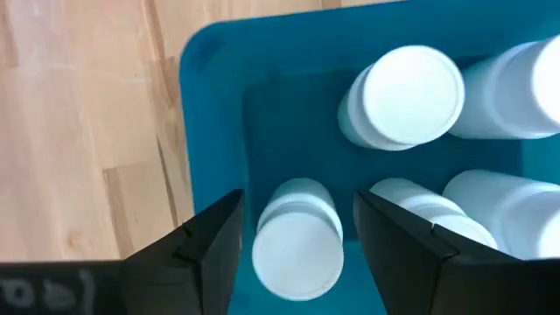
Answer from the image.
The up/down move of the end effector in its own frame that lines it up with the round white cap at (413, 87) is 4cm up.
Getting the TCP in line with the teal basket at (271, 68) takes 2cm left and 4cm up.
Depth-wise, along the approach, the round white cap at (413, 87) lies in front of the fingers by 1cm.
